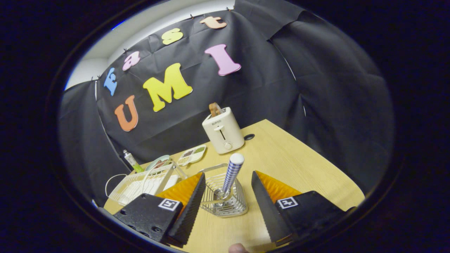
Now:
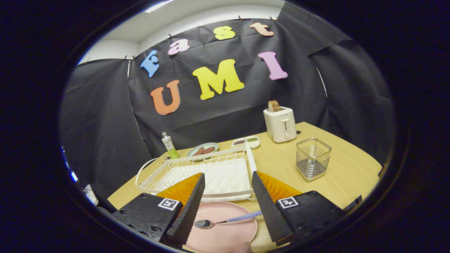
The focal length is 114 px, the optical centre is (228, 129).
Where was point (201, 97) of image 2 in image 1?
[154, 109]
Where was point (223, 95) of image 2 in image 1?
[174, 103]
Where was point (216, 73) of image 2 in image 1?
[163, 81]
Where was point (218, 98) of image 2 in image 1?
[170, 107]
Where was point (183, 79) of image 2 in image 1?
[137, 93]
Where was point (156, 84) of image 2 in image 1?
[118, 102]
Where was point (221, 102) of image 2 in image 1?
[173, 111]
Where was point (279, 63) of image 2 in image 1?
[230, 55]
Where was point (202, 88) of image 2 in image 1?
[153, 99]
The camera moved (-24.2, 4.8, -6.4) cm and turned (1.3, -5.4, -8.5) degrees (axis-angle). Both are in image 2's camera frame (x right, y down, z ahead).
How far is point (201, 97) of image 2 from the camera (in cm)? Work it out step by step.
Match in image 1: (154, 109)
Lens distortion: too large to triangulate
Depth ~ 78.7 cm
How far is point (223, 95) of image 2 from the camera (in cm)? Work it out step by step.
Match in image 1: (174, 103)
Lens distortion: too large to triangulate
Depth ~ 77.6 cm
